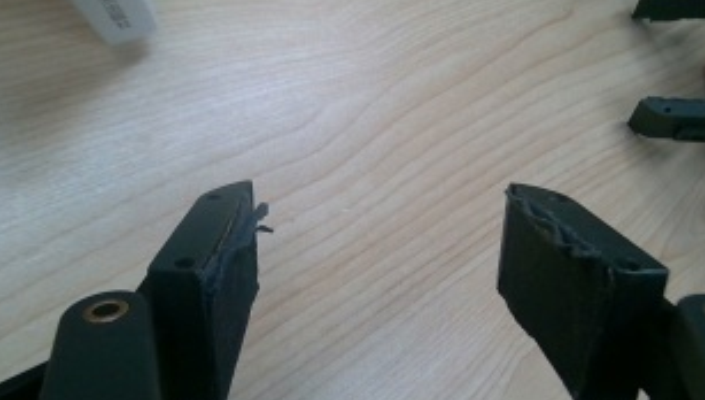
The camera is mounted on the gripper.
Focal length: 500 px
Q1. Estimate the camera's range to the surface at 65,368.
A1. 0.058 m

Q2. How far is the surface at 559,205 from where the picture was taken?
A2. 0.096 m

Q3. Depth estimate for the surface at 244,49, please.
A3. 0.168 m

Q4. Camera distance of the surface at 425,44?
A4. 0.207 m

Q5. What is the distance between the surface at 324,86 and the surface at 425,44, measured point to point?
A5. 0.053 m

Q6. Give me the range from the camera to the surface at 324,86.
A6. 0.180 m

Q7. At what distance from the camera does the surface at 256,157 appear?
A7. 0.162 m

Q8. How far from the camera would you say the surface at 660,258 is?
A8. 0.251 m

